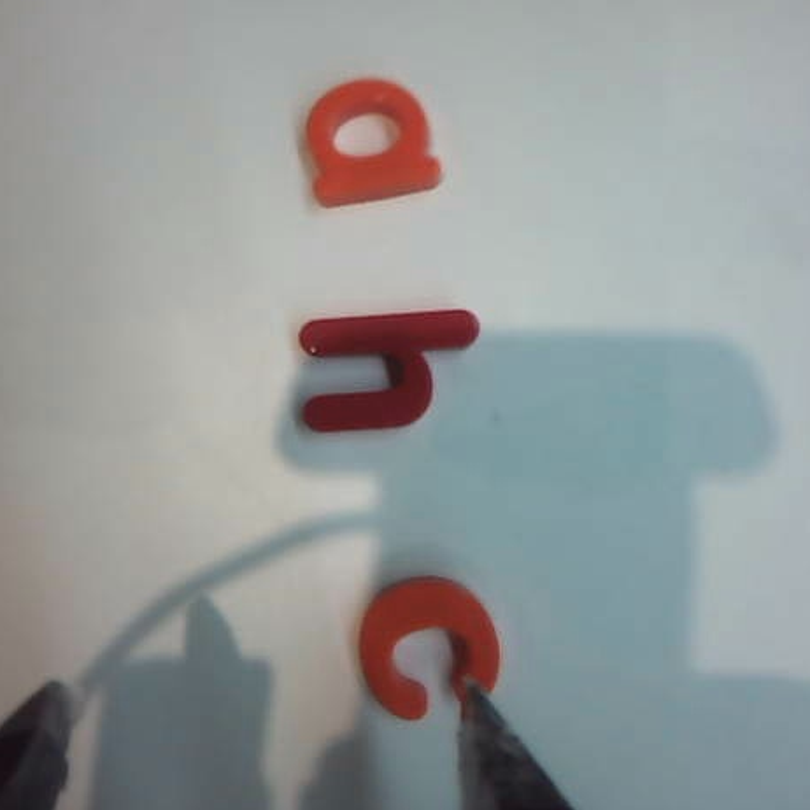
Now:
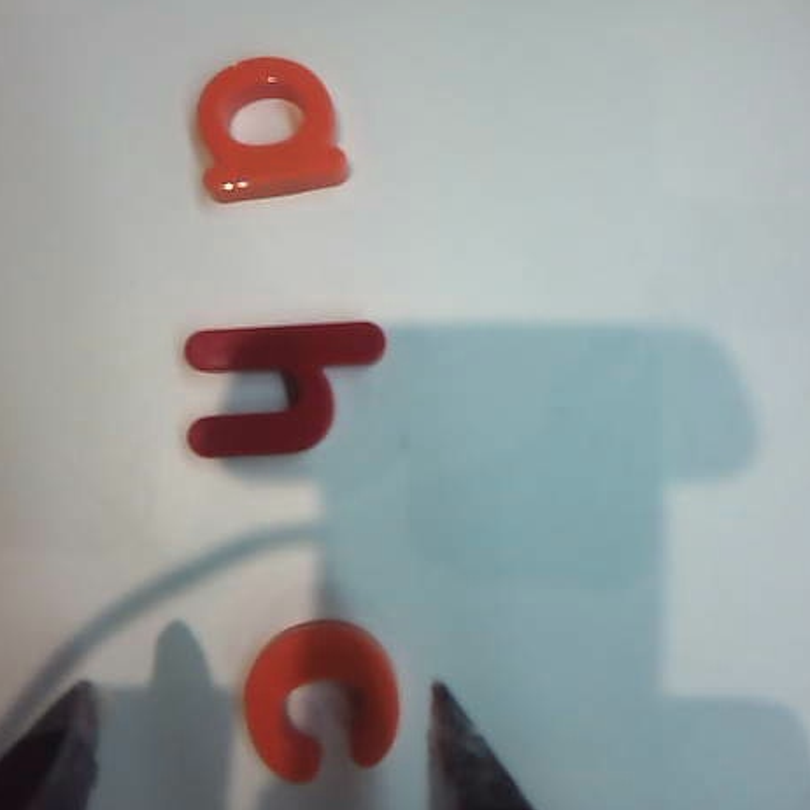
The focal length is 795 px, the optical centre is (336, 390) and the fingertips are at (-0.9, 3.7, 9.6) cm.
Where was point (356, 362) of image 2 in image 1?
[452, 346]
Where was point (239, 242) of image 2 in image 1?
[343, 240]
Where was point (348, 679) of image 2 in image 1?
[452, 627]
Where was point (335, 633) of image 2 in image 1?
[439, 587]
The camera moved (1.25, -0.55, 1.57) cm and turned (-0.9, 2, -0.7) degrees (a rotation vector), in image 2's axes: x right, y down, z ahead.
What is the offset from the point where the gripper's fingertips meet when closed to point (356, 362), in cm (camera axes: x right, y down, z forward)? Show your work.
In image 1: (452, 346)
Lens distortion: small
Without the rotation = (452, 346) rotated by (0.9, -2, 0.7) degrees = (424, 335)
Disparity in x = 424 − 356 = 68 px
Pixels from centre = 424 − 336 = 88 px
Depth = (focal length × move right − pixels from centre × move ahead) ÷ disparity = (795 × 1.25 − 88 × 1.57) ÷ 68 = (993.75 − 138.16) ÷ 68 = 855.59 ÷ 68 = 12.6 cm
Right of the camera = (x − centre x) × depth ÷ focal length = (356 − 336) × 12.6 ÷ 795 = 0.3 cm
Down from the camera = (y − centre y) × depth ÷ focal length = (362 − 390) × 12.6 ÷ 795 = -0.4 cm
Offset = (right, down, depth) − fingertips = (0.3, -0.4, 12.6) − (-0.9, 3.7, 9.6) = (1.2, -4.1, 3.0) cm
Would the fingertips close on that exact spot? no
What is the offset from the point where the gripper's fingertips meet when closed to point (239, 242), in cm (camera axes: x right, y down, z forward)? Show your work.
In image 1: (343, 240)
Lens distortion: small
Without the rotation = (343, 240) rotated by (0.9, -2, 0.7) degrees = (317, 227)
Disparity in x = 317 − 239 = 78 px
Pixels from centre = 317 − 336 = -19 px
Depth = (focal length × move right − pixels from centre × move ahead) ÷ disparity = (795 × 1.25 − (-19) × 1.57) ÷ 78 = (993.75 − (-29.83)) ÷ 78 = 1023.58 ÷ 78 = 13.1 cm
Right of the camera = (x − centre x) × depth ÷ focal length = (239 − 336) × 13.1 ÷ 795 = -1.6 cm
Down from the camera = (y − centre y) × depth ÷ focal length = (242 − 390) × 13.1 ÷ 795 = -2.4 cm
Offset = (right, down, depth) − fingertips = (-1.6, -2.4, 13.1) − (-0.9, 3.7, 9.6) = (-0.7, -6.1, 3.5) cm
Would the fingertips close on that exact spot? no
